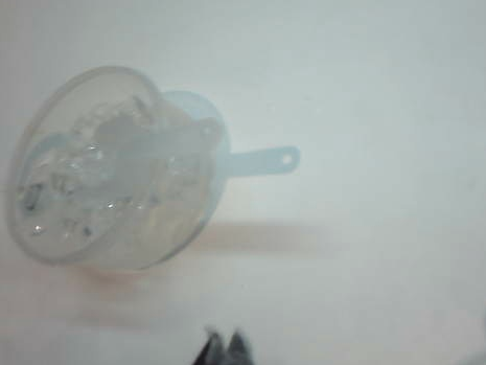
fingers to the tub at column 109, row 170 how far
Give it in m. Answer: 0.277 m
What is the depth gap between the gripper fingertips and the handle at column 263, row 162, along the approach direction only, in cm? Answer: 24.8 cm
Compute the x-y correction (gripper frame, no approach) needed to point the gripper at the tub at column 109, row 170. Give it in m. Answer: left by 0.115 m; down by 0.109 m
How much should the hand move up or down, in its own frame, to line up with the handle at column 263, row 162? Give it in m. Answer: down by 0.113 m
